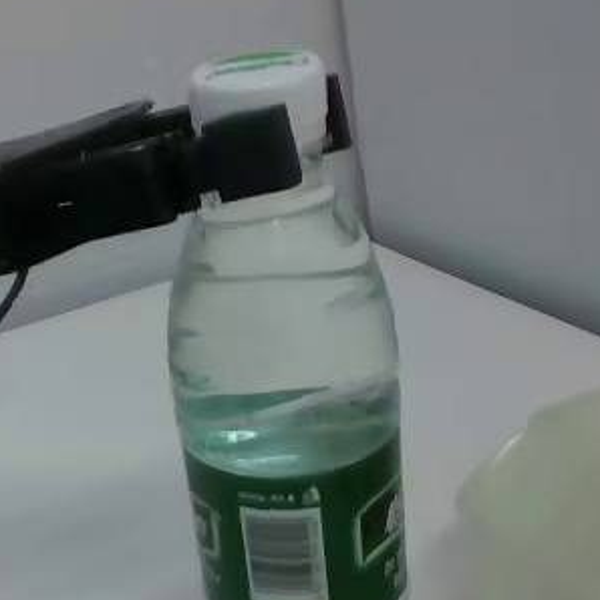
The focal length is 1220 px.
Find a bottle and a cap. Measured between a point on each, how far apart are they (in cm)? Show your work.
Bottle: pixel (282, 325), depth ≈ 32.2 cm
Cap: pixel (286, 77), depth ≈ 29.7 cm
Offset in the image plane ≈ 5.9 cm
Depth offset = 32.2 − 29.7 = 2.5 cm
Distance = √(offset in the image plane² + depth offset²) = √(5.9² + 2.5²) = 6.4 cm
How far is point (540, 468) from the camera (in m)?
0.442
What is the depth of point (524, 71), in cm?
65.5
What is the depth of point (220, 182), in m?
0.302
